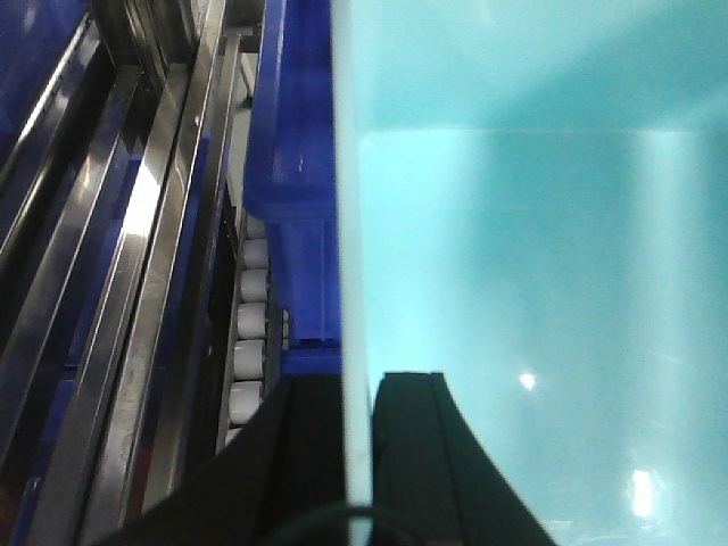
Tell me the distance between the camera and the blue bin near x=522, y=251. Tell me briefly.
Depth: 21.3 cm.
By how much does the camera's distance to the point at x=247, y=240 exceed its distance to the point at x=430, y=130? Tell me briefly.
Something like 32.6 cm.
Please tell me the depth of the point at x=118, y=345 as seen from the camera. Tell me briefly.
It's about 44.0 cm away.
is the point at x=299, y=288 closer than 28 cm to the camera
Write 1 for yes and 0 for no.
0
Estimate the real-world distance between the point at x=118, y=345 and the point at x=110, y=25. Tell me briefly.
It's about 41.7 cm.
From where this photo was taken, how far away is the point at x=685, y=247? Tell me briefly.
Around 21.0 cm.
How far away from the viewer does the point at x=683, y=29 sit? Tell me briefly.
The depth is 19.8 cm.
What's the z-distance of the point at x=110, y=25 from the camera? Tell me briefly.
Its depth is about 66.6 cm.
